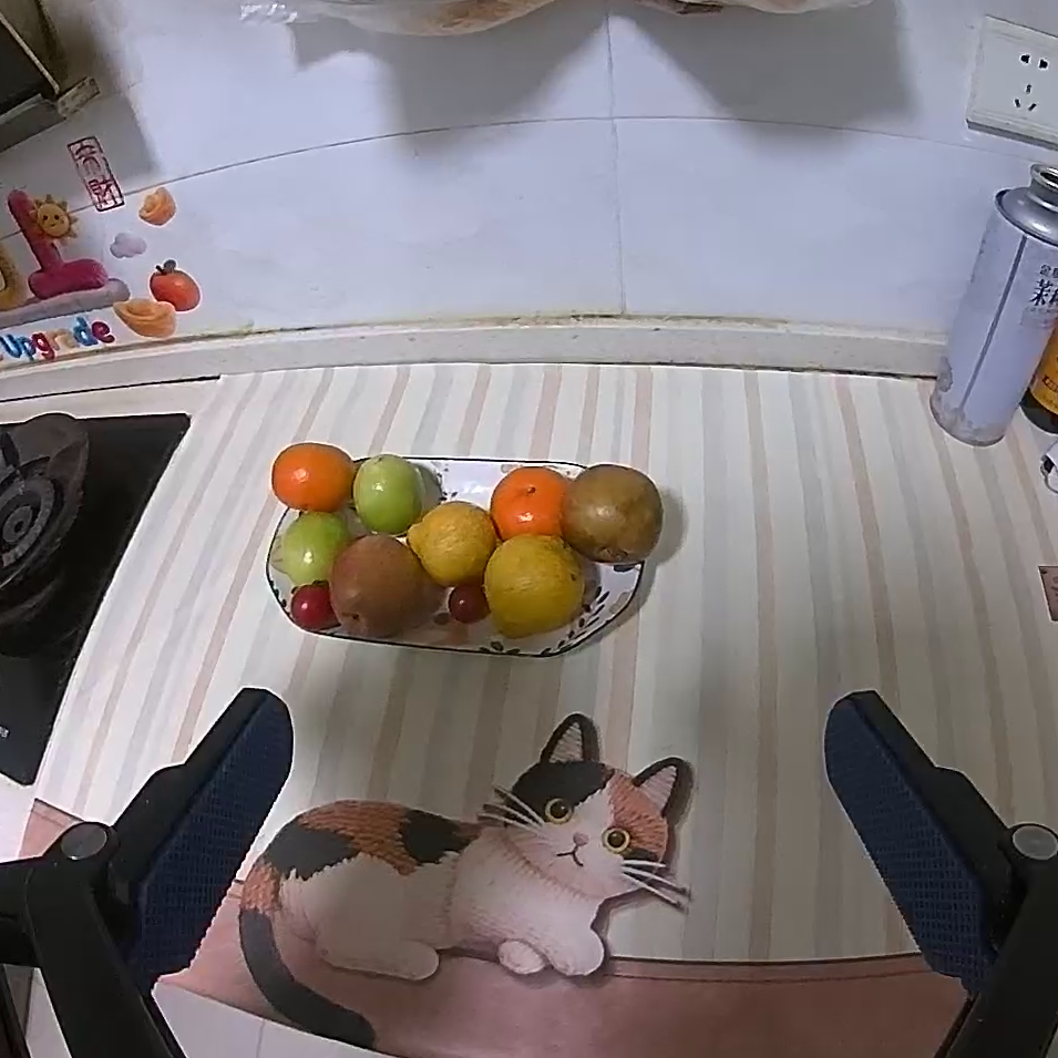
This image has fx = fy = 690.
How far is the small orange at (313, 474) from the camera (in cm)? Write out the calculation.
Real span ≈ 4.9 cm
Edges: (313, 443), (313, 511)
Span in the image = 511 - 443 = 68 px
Depth = focal length · real span / span in the image = 690 · 4.9 / 68 = 49.7 cm
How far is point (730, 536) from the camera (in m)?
0.49
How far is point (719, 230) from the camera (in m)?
0.50
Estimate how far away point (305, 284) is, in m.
0.58
